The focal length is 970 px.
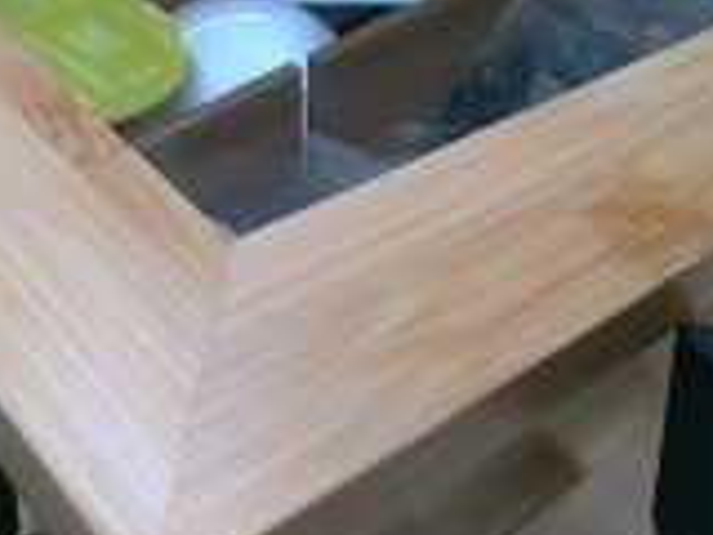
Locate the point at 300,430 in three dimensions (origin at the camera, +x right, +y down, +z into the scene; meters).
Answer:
(-0.004, 0.012, 0.069)

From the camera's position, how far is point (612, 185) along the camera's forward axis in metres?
0.091

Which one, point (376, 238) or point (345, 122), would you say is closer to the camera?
point (376, 238)

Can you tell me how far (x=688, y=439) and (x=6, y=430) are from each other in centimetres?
6.1

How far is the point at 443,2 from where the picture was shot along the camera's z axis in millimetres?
173

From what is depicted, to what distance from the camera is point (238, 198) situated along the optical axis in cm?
16.2

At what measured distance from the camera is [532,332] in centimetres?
7.8

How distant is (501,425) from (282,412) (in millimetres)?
19

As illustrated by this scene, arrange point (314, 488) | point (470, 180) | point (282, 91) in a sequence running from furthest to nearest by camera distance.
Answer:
point (282, 91) > point (470, 180) > point (314, 488)

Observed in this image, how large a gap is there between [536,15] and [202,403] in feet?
0.422

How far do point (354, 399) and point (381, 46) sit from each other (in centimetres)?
10.8

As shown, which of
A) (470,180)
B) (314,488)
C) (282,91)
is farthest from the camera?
(282,91)

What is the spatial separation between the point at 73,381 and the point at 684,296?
0.176ft

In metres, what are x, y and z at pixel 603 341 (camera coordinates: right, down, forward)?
(0.020, 0.006, 0.082)

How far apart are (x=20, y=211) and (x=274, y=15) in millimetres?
123

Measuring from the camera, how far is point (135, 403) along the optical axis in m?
0.069

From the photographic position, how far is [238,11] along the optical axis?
193mm

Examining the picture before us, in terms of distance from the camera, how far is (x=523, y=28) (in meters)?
0.178

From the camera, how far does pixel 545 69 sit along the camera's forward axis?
17.7 centimetres

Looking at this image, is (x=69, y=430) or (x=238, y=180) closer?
(x=69, y=430)

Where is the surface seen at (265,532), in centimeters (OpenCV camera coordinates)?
(-0.6, 1.7, 6.3)

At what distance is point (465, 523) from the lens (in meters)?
0.093

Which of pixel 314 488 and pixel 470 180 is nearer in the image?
pixel 314 488
